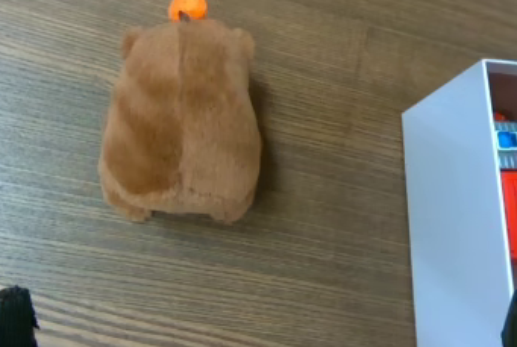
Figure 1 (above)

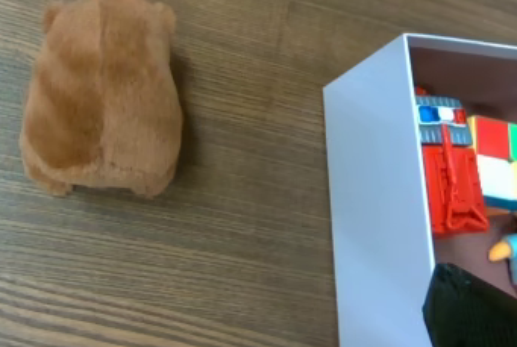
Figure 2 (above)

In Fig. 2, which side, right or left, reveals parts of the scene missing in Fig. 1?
Right
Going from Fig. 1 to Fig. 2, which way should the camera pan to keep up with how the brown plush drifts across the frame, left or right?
Left
